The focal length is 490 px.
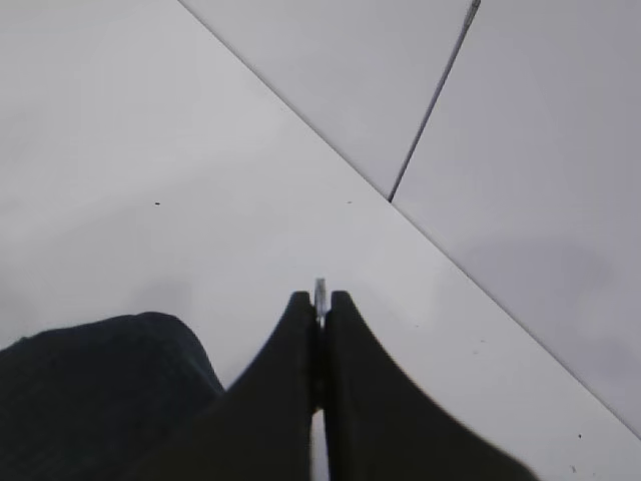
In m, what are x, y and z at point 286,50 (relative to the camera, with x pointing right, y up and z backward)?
(-0.032, 0.150, -0.432)

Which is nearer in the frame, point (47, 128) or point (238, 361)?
point (238, 361)

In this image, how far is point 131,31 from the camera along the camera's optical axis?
52.2cm

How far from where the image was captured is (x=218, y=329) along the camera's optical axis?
32.6 cm

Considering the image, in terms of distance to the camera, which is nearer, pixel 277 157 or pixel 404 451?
pixel 404 451

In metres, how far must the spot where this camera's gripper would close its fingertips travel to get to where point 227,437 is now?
0.058

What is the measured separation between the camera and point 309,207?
15.93 inches

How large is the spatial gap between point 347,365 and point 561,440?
0.294 metres

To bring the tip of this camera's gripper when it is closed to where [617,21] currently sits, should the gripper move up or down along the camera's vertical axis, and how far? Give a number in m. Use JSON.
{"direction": "up", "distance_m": 0.118}

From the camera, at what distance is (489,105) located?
296 mm

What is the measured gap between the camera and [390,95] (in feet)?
1.173

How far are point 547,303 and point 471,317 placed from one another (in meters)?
0.053

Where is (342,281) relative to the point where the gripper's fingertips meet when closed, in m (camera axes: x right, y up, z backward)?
(0.015, -0.018, -0.243)

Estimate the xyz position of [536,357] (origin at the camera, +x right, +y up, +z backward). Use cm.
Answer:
(15.0, -9.5, -34.9)

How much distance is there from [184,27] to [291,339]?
526 millimetres

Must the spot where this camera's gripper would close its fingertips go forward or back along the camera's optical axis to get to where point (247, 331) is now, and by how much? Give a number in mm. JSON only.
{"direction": "forward", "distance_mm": 207}

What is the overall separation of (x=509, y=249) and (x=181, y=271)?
0.751 ft

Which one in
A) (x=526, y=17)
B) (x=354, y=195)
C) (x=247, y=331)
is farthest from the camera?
(x=354, y=195)

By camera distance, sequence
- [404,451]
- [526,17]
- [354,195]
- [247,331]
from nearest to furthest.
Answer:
[404,451] → [526,17] → [247,331] → [354,195]

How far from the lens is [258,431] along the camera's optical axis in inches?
2.61

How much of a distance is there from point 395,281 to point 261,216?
0.116 m

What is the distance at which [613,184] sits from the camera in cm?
26.2

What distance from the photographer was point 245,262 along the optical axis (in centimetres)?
36.2

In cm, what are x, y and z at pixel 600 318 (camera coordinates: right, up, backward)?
(17.3, -6.0, -31.0)

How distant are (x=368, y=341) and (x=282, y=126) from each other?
388 millimetres

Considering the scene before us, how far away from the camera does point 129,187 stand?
389mm
